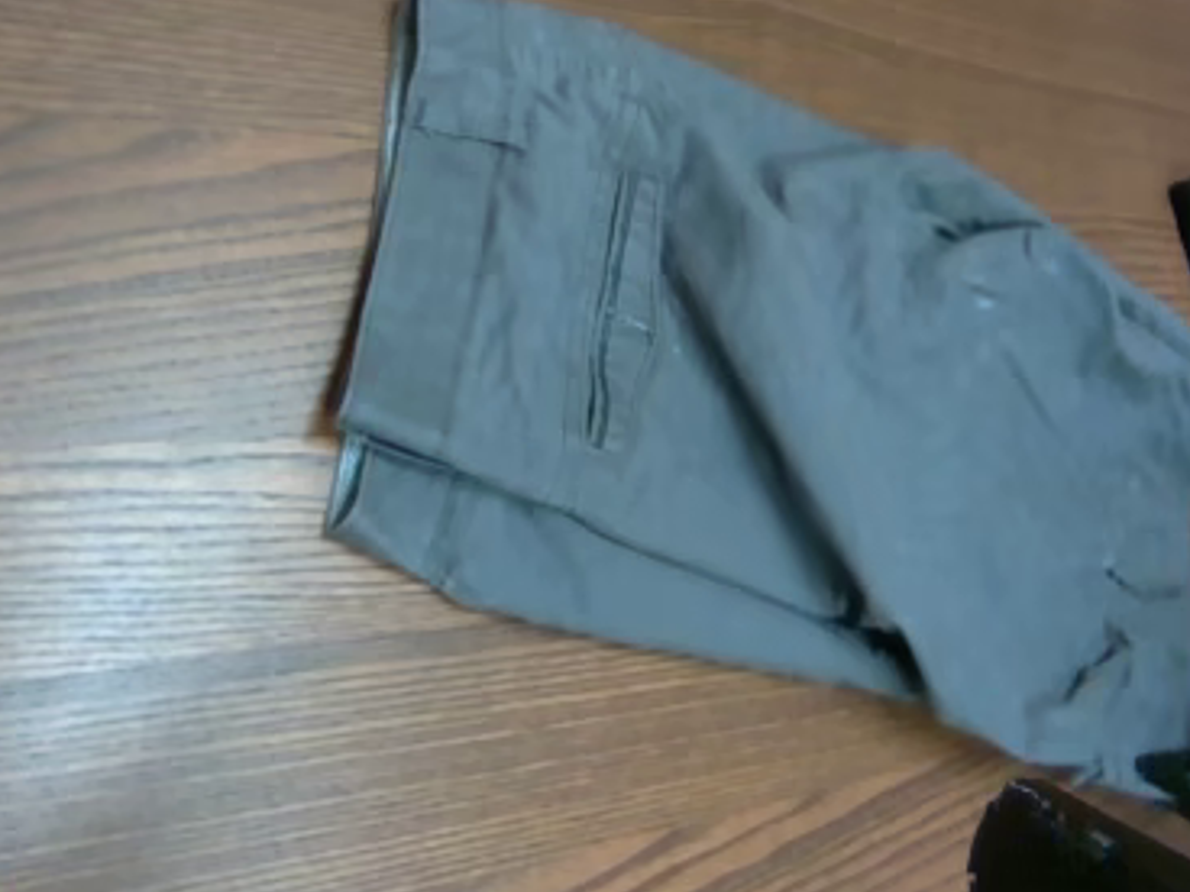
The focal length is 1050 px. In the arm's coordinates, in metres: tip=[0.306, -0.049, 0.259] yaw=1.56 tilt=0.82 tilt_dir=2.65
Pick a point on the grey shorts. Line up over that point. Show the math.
Grey shorts: pixel (780, 424)
Going straight down, the gripper lands at: (100, 738)
Gap right in the image ≈ 0.270 m
Gap up in the image ≈ 0.134 m
Image right, in the arm's axes = (cos(yaw), sin(yaw)) = (cos(1.56), sin(1.56)) = (0.011, 1.000)
Image up, in the arm's axes = (-sin(yaw), cos(yaw)) = (-1.000, 0.011)
Move = gap right * image right + gap up * image up = 0.270 * (0.011, 1.000) + 0.134 * (-1.000, 0.011) = (-0.131, 0.271) m
New position = tip + move = (0.306, -0.049) + (-0.131, 0.271) = (0.175, 0.222) m
Length of the move = sqrt((-0.131)^2 + 0.271^2) = 0.301 m
Already lined up (within 0.02 m)? 0.301 >= 0.02, so no
